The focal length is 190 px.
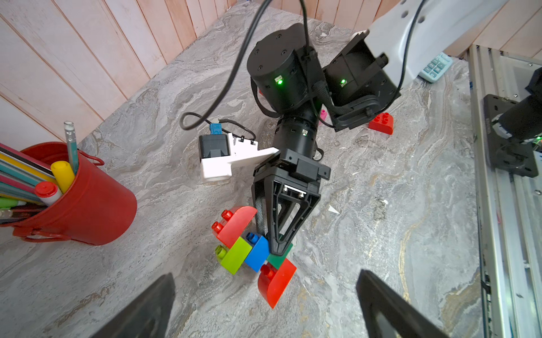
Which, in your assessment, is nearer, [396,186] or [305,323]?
[305,323]

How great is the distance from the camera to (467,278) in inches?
10.62

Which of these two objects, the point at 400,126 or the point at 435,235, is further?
the point at 400,126

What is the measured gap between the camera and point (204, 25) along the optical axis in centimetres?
56.1

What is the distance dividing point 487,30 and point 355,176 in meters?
0.590

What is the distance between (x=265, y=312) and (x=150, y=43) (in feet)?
1.822

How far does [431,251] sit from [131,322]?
37.4cm

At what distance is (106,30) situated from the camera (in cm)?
35.7

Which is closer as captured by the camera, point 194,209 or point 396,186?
point 194,209

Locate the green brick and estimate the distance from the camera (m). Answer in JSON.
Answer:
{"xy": [278, 260], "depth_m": 0.215}

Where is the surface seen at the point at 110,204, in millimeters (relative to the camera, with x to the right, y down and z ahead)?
(-208, 40, 255)

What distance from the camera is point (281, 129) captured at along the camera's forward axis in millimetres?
243

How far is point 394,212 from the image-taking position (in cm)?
31.3

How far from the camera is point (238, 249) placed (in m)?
0.199

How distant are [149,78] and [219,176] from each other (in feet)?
1.356

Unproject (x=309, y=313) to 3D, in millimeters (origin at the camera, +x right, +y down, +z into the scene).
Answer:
(58, 172, 249)

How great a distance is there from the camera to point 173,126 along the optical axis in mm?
387

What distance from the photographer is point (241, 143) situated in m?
0.216
